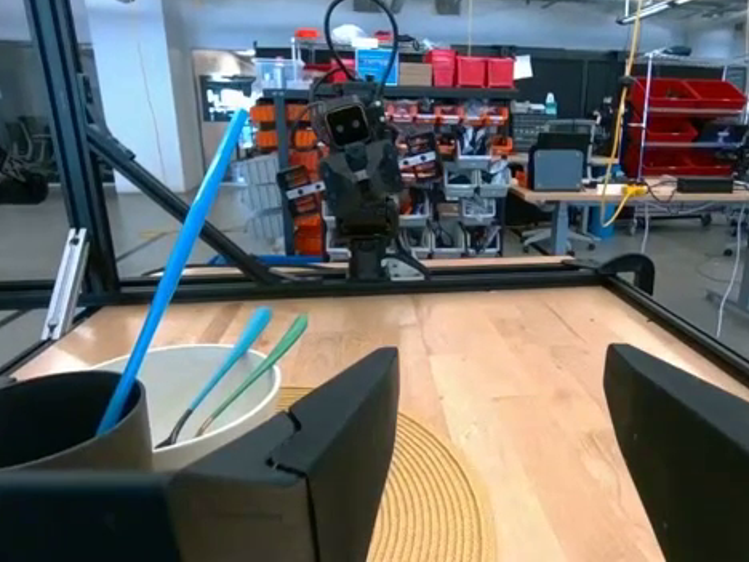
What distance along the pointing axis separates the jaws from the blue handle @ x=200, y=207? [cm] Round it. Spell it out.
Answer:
fourteen centimetres
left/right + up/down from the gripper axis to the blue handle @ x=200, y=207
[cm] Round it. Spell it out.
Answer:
thirteen centimetres left, zero centimetres up
